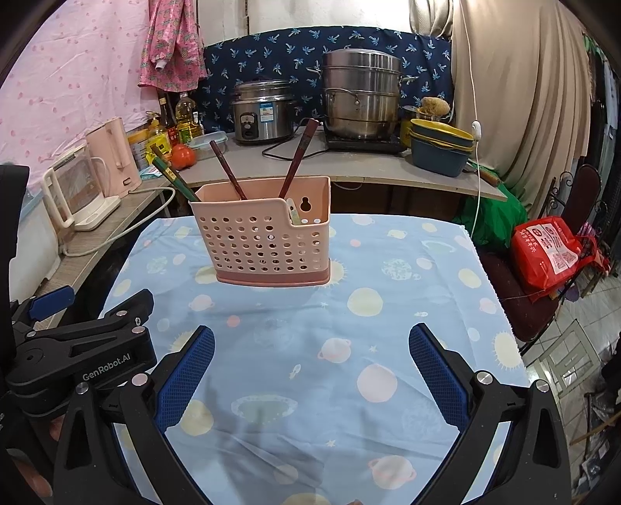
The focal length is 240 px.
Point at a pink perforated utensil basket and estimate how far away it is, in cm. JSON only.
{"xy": [253, 242], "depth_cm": 31.2}
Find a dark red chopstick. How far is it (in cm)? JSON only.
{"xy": [311, 125], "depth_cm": 25.5}
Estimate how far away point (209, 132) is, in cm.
109.4
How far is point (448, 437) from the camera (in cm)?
17.9
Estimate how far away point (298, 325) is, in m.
0.309
